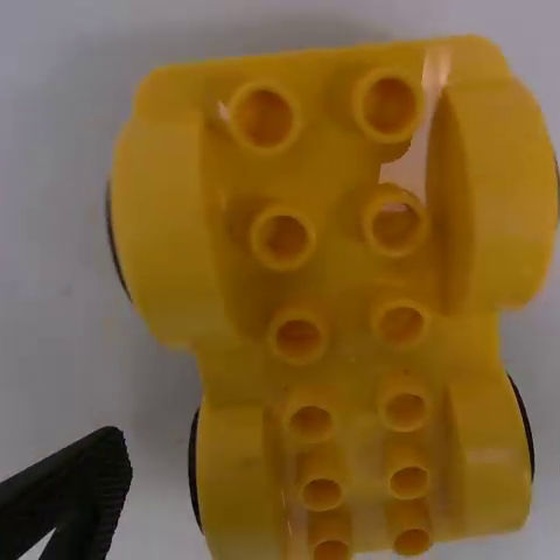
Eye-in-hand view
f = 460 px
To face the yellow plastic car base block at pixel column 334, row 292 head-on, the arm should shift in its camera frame up.
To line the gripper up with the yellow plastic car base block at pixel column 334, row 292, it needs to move 0.1 inches to the left.
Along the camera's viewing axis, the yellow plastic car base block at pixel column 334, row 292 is 2.8 inches out.
